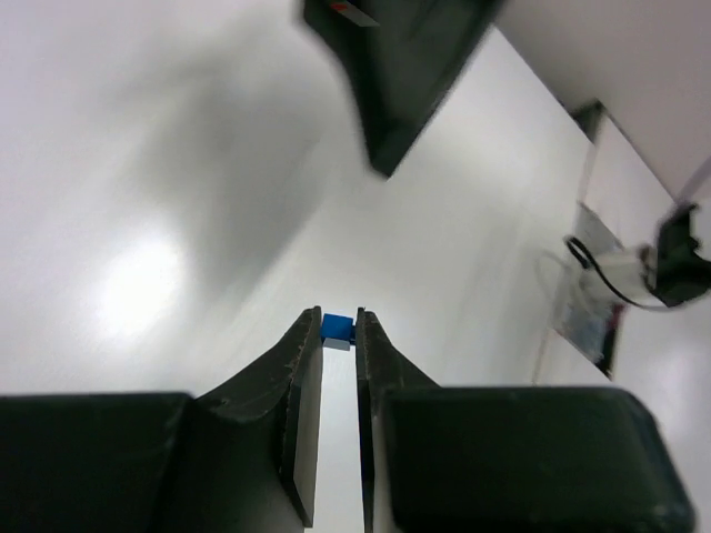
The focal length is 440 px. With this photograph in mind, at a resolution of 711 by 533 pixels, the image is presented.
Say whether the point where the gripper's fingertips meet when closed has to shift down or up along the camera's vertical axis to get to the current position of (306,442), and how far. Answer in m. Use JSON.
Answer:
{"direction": "down", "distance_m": 0.021}

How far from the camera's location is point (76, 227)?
275 millimetres

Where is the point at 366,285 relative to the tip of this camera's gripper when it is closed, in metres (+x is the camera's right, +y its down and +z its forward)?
(0.012, -0.002, 0.235)

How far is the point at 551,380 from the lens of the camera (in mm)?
488

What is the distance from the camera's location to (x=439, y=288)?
1.410ft

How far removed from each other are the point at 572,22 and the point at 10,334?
0.732 meters

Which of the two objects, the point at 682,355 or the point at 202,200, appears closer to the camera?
the point at 202,200

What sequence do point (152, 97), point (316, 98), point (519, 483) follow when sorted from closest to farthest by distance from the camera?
point (519, 483) → point (152, 97) → point (316, 98)

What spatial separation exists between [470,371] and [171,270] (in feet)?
0.952

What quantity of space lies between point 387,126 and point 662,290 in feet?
1.388

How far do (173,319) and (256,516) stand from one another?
256 millimetres

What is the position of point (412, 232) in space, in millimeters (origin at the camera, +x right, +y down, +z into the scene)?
(52, -34, 426)

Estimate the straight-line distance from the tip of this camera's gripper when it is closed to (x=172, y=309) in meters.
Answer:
0.191

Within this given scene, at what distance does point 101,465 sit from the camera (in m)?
0.030

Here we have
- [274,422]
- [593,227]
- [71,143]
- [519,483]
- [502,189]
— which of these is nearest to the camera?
[519,483]

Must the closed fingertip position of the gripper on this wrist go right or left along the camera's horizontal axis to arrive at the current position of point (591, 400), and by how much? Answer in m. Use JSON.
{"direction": "right", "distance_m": 0.025}

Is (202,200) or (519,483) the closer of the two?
(519,483)

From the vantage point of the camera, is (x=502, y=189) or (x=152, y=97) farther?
(x=502, y=189)

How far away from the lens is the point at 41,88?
281 mm

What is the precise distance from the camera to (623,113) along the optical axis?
68.4 centimetres

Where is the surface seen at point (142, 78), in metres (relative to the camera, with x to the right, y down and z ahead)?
(-0.159, -0.139, 0.317)

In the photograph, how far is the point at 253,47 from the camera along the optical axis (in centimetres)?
37.3

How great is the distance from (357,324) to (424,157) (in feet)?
1.182

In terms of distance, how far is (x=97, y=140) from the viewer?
292 millimetres

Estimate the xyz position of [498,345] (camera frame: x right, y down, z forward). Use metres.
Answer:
(0.146, 0.083, 0.458)

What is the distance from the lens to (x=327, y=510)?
32.4 cm

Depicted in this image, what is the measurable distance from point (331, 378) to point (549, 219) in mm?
368
